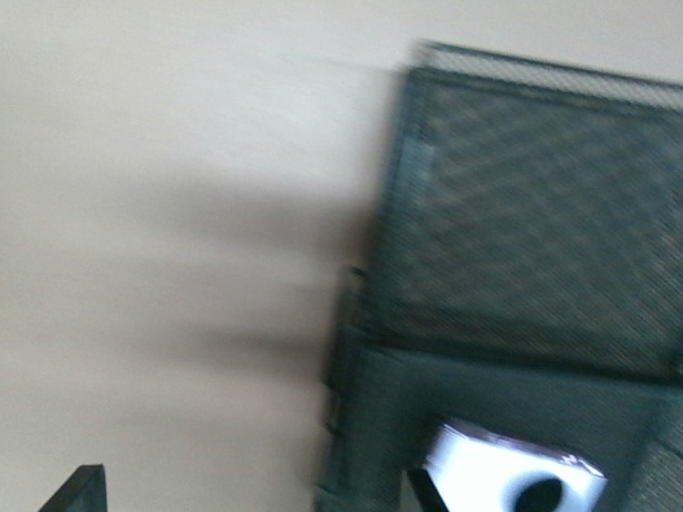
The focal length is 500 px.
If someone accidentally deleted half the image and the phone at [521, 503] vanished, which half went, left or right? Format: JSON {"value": "right"}
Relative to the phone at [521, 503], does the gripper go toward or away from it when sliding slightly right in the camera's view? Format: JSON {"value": "toward"}
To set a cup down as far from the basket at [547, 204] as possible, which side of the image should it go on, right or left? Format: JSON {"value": "left"}
